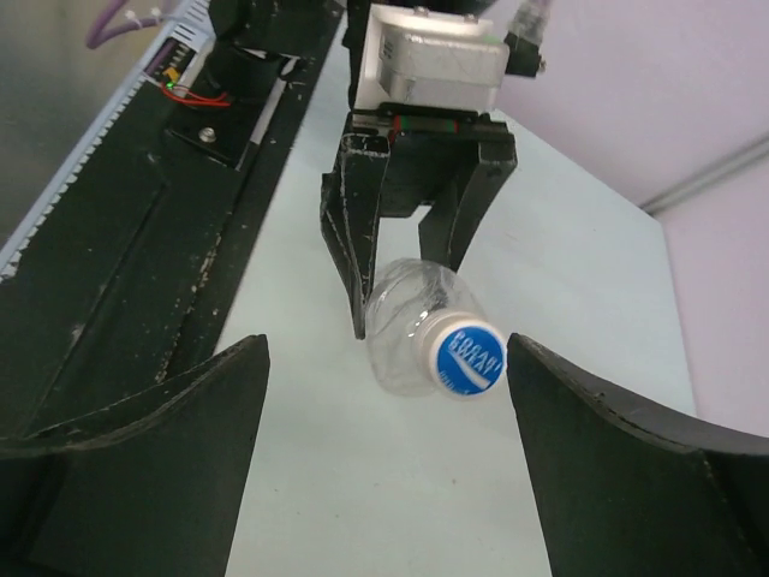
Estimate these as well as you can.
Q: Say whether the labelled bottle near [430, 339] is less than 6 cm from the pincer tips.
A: yes
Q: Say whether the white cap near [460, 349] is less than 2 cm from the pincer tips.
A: no
